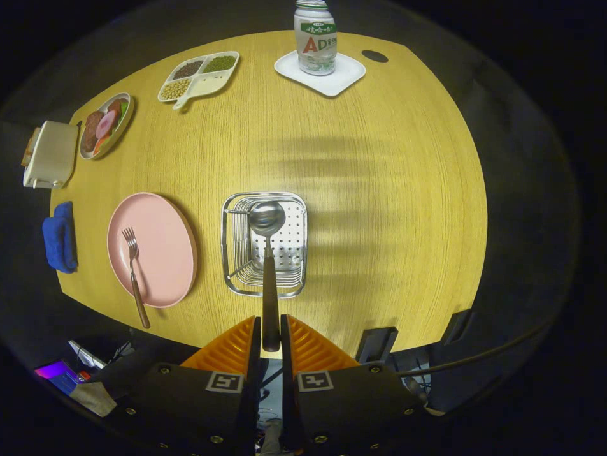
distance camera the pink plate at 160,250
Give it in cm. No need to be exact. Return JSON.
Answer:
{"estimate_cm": 27}
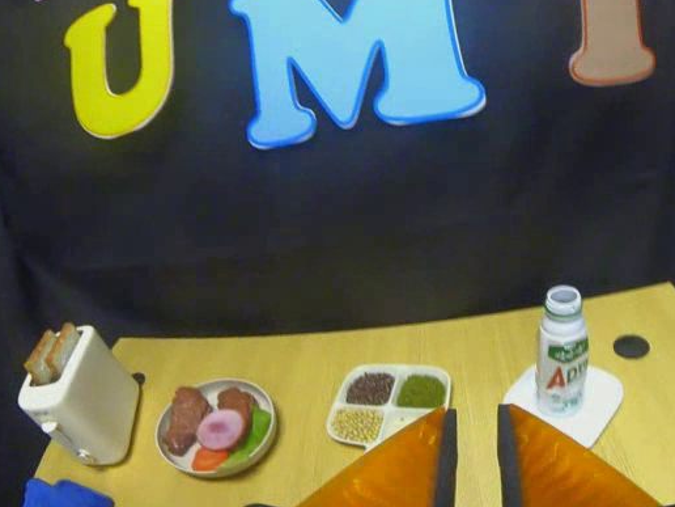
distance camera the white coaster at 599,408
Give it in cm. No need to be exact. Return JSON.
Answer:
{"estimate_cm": 41}
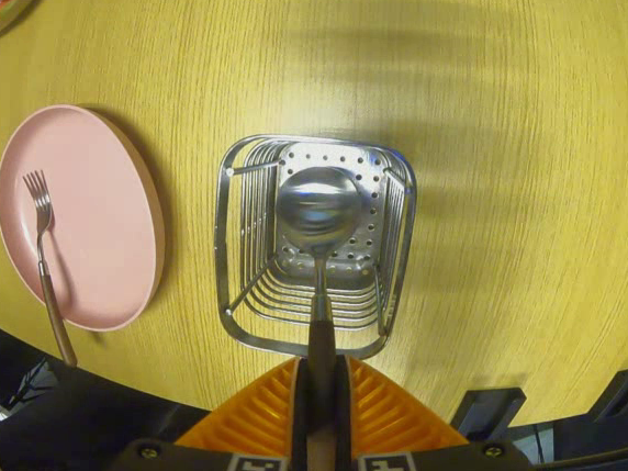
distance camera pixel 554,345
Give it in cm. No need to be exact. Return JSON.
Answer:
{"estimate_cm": 23}
